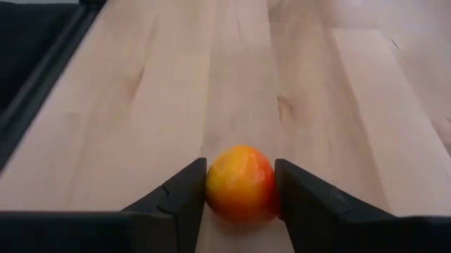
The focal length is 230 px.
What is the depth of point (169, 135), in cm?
13.4
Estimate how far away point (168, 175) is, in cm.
12.0
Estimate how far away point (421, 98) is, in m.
0.148
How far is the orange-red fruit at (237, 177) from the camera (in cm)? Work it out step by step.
Actual size ≈ 2.8 cm
Edges: (233, 148), (245, 221)
Apparent size = √((245 − 233)² + (221 − 148)²) = 74 px
Depth = focal length × actual size / apparent size = 230 × 2.8 / 74 = 8.7 cm
